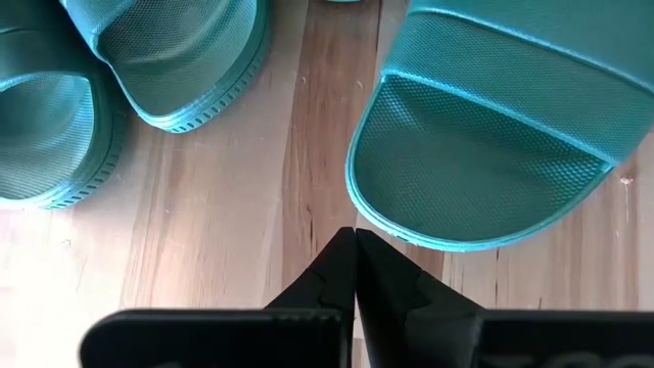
- pixel [95, 268] depth (from camera): 20cm
- distance from camera to pixel [513, 192]: 13cm
- depth at pixel [231, 55]: 18cm
- camera-to-pixel [87, 250] distance: 20cm
- pixel [180, 42]–pixel [513, 192] distance: 19cm
- pixel [180, 42] camera depth: 19cm
- pixel [357, 96] → pixel [231, 55] length: 7cm
- pixel [357, 96] z distance from camera: 18cm
